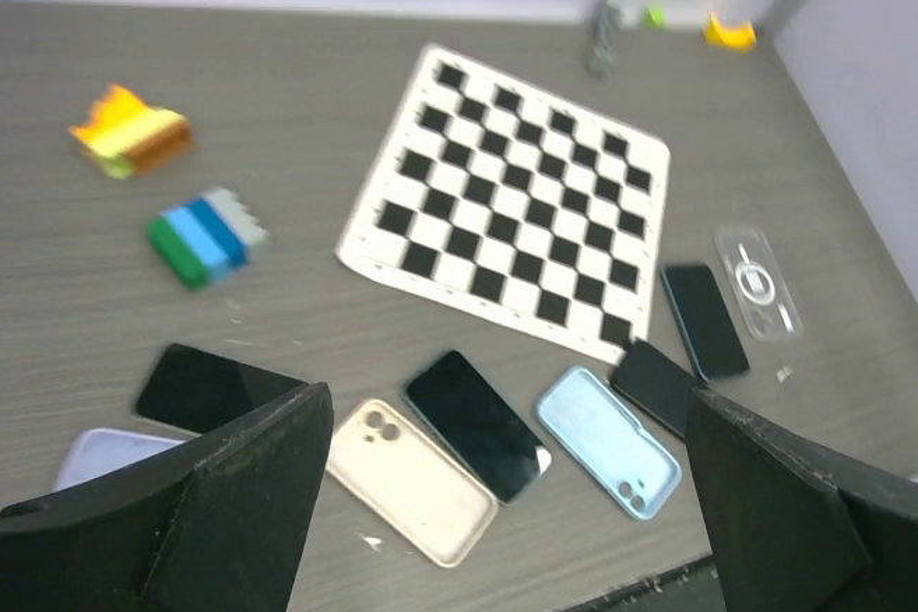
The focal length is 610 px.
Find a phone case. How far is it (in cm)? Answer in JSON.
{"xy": [396, 470], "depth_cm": 52.6}
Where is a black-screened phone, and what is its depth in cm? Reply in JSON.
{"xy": [692, 288], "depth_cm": 71.4}
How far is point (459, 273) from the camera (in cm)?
62.8
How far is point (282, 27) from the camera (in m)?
0.690
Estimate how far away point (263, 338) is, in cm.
54.0
